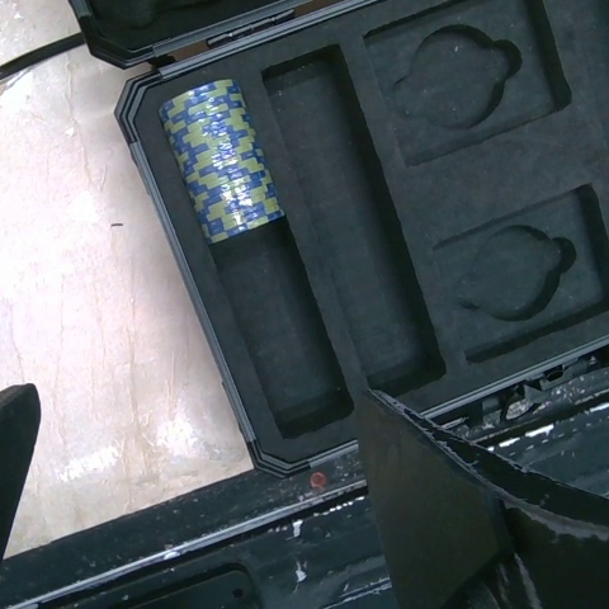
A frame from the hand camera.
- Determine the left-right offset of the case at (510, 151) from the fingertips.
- Roughly 15.0 cm right.
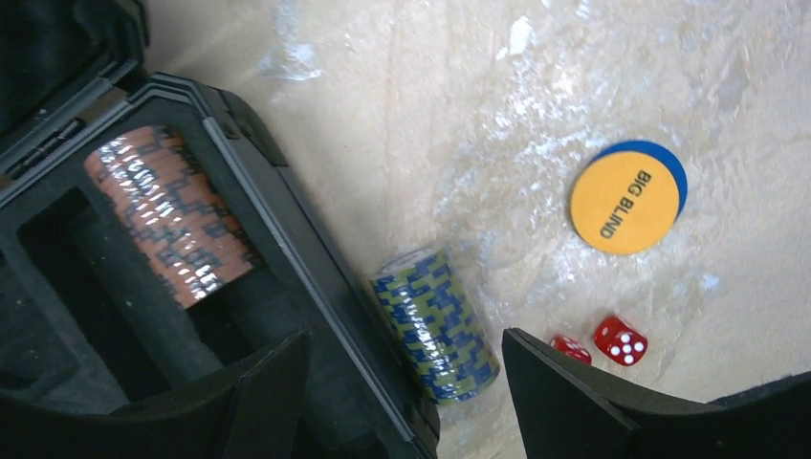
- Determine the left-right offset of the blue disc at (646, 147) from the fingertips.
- Roughly 11.0 cm right.
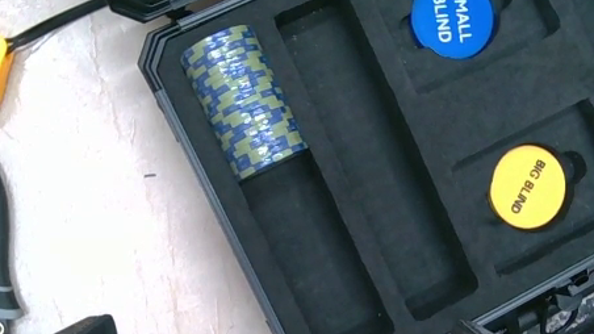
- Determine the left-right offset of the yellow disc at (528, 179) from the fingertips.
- Roughly 13.4 cm right.
